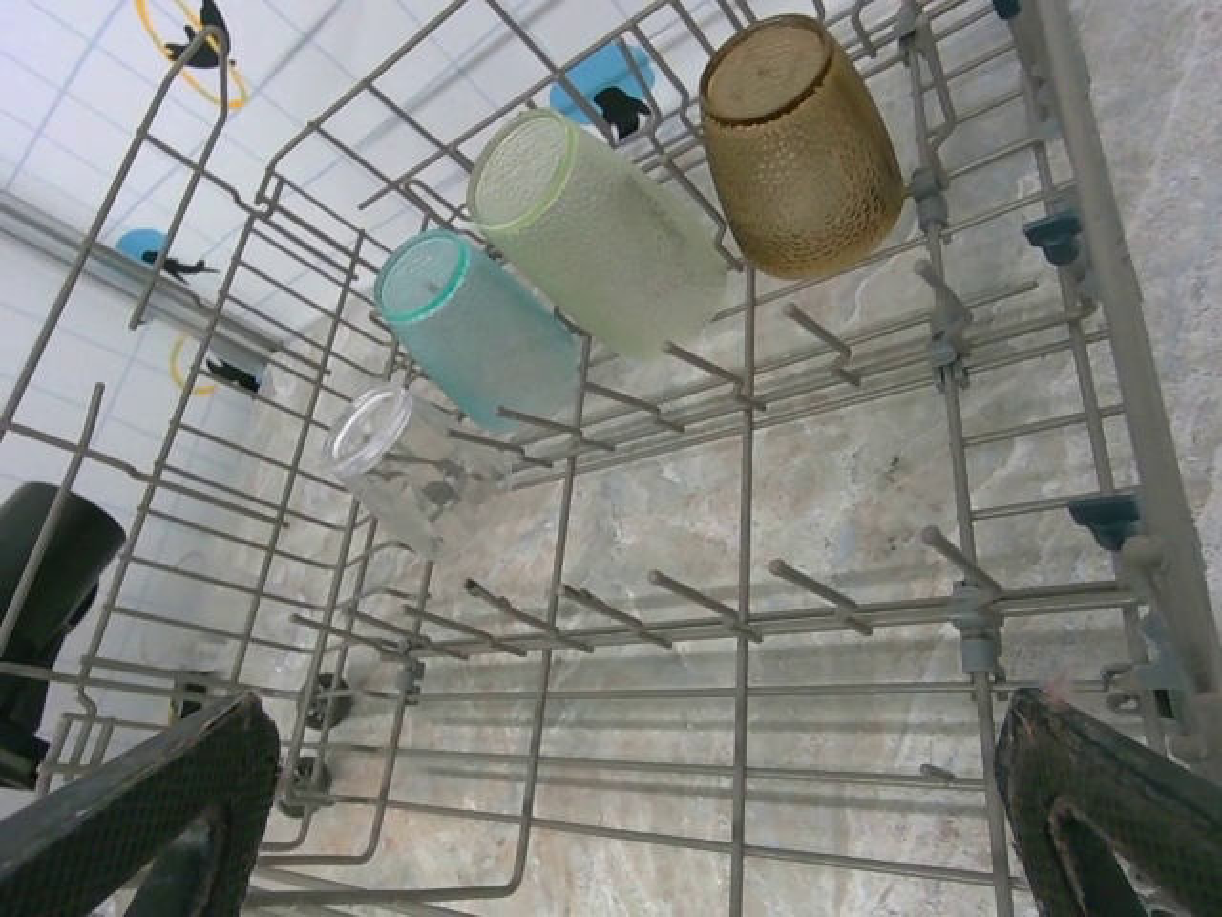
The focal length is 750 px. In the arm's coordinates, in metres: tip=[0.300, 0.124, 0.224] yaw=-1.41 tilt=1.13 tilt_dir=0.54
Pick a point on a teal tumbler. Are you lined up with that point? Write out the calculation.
Teal tumbler: pixel (493, 348)
Going straight down, the gripper lands at: (1046, 833)
Error right in the picture ≈ -0.174 m
Error up in the picture ≈ 0.222 m
Picture right, in the arm's axes = (cos(yaw), sin(yaw)) = (cos(-1.41), sin(-1.41)) = (0.160, -0.987)
Picture up, in the arm's axes = (-sin(yaw), cos(yaw)) = (0.987, 0.160)
Move = error right × picture right + error up × picture up = -0.174 × (0.160, -0.987) + 0.222 × (0.987, 0.160) = (0.191, 0.207) m
Goal = tip + move = (0.300, 0.124) + (0.191, 0.207) = (0.491, 0.331) m
Distance to move = √(0.191² + 0.207²) = 0.282 m
Lined up (within 0.02 m)? 0.282 ≥ 0.02, so no
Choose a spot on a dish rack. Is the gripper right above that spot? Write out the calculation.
Dish rack: pixel (554, 782)
Going straight down, the gripper lands at: (1046, 833)
Error right in the picture ≈ -0.216 m
Error up in the picture ≈ 0.033 m
Picture right, in the arm's axes = (cos(yaw), sin(yaw)) = (cos(-1.41), sin(-1.41)) = (0.160, -0.987)
Picture up, in the arm's axes = (-sin(yaw), cos(yaw)) = (0.987, 0.160)
Move = error right × picture right + error up × picture up = -0.216 × (0.160, -0.987) + 0.033 × (0.987, 0.160) = (-0.002, 0.218) m
Goal = tip + move = (0.300, 0.124) + (-0.002, 0.218) = (0.298, 0.342) m
Distance to move = √((-0.002)² + 0.218²) = 0.218 m
Lined up (within 0.02 m)? 0.218 ≥ 0.02, so no
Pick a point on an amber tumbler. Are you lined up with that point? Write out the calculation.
Amber tumbler: pixel (804, 167)
Going straight down, the gripper lands at: (1046, 833)
Error right in the picture ≈ 0.001 m
Error up in the picture ≈ 0.212 m
Picture right, in the arm's axes = (cos(yaw), sin(yaw)) = (cos(-1.41), sin(-1.41)) = (0.160, -0.987)
Picture up, in the arm's axes = (-sin(yaw), cos(yaw)) = (0.987, 0.160)
Move = error right × picture right + error up × picture up = 0.001 × (0.160, -0.987) + 0.212 × (0.987, 0.160) = (0.209, 0.033) m
Goal = tip + move = (0.300, 0.124) + (0.209, 0.033) = (0.509, 0.157) m
Distance to move = √(0.209² + 0.033²) = 0.212 m
Lined up (within 0.02 m)? 0.212 ≥ 0.02, so no
